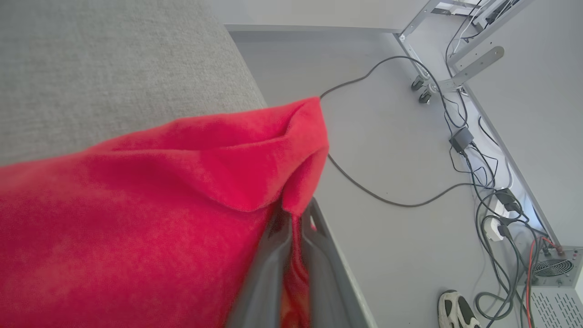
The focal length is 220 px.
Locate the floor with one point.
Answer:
(387, 137)

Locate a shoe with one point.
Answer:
(455,310)

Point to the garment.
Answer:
[137, 218]

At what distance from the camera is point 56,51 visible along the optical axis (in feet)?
0.435

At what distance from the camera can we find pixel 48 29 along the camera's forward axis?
138 mm
